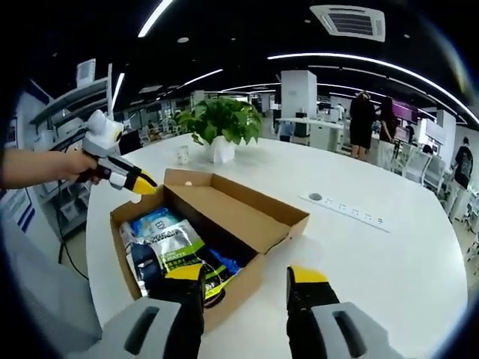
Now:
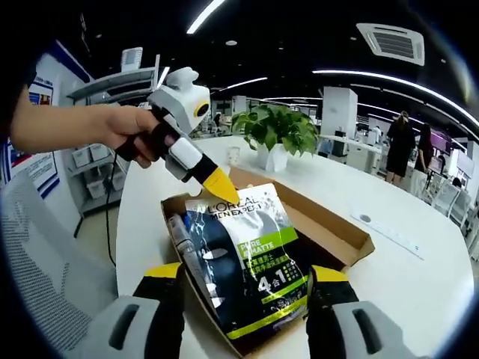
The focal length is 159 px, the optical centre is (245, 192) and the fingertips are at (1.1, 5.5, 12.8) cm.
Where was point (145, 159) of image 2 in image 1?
[93, 181]
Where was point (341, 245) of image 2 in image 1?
[275, 227]
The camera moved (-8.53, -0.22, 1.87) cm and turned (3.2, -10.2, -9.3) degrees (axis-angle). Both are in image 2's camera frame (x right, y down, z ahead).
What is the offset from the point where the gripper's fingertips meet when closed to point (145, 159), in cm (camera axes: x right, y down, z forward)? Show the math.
Match in image 1: (93, 181)
Lens distortion: too large to triangulate
Depth by eye ~ 18.5 cm
Right of the camera ~ -13.8 cm
Down from the camera ~ -4.6 cm
From the fingertips = (right, down, depth) - fingertips = (-13.8, -4.6, 18.5) - (1.1, 5.5, 12.8) = (-14.9, -10.1, 5.7) cm
Would the fingertips close on that exact spot? no
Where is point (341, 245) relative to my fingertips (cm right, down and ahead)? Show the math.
Match in image 1: (275, 227)
Lens distortion: too large to triangulate
Depth by eye ~ 25.1 cm
Right of the camera ~ 18.4 cm
Down from the camera ~ 10.2 cm
From the fingertips = (right, down, depth) - fingertips = (18.4, 10.2, 25.1) - (1.1, 5.5, 12.8) = (17.3, 4.7, 12.3) cm
Would the fingertips close on that exact spot? no
